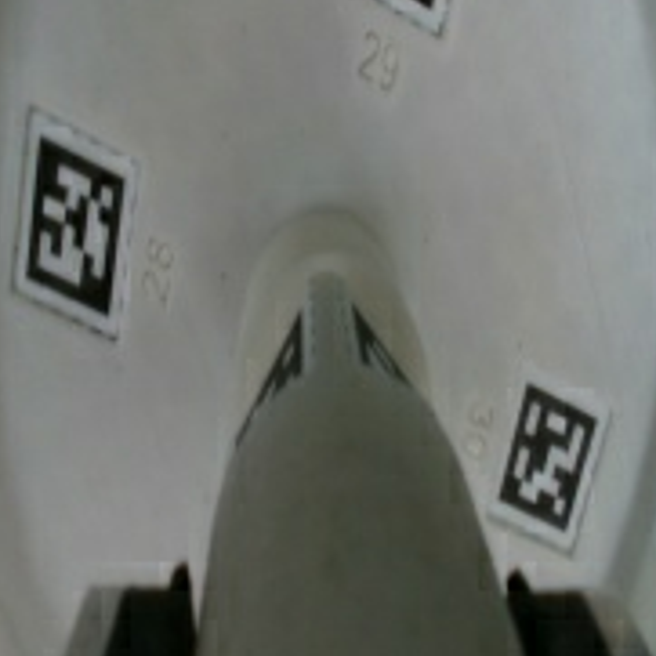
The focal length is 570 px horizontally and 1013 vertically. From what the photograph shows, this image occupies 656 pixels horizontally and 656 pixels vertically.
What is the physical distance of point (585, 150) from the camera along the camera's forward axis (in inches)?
5.52

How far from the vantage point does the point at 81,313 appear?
140 mm

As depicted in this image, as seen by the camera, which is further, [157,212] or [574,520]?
[574,520]

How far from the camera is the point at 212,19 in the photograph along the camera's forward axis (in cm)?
13.0

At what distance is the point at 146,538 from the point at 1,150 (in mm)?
65

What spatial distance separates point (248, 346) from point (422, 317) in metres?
0.044

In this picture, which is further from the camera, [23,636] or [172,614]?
[23,636]

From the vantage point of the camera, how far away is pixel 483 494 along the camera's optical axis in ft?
0.510

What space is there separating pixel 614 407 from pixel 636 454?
0.034 feet

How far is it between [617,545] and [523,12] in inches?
3.37

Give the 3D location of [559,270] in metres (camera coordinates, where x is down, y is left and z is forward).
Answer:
(-0.008, -0.058, 0.145)

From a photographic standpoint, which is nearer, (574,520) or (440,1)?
(440,1)

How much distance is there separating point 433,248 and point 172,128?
65 millimetres

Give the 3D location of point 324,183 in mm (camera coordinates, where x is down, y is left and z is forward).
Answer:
(-20, 1, 138)

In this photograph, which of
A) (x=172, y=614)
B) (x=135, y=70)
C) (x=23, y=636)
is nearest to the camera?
(x=172, y=614)

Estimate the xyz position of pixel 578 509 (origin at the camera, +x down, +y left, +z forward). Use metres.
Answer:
(0.028, -0.067, 0.158)

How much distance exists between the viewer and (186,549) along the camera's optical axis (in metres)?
0.153

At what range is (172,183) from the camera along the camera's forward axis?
136 mm

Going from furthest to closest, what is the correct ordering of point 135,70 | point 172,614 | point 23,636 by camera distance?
1. point 23,636
2. point 135,70
3. point 172,614

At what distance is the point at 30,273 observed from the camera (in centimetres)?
13.8

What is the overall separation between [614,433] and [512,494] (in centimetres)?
2.8

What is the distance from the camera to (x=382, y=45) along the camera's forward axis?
13.3 cm

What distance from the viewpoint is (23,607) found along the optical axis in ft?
0.496
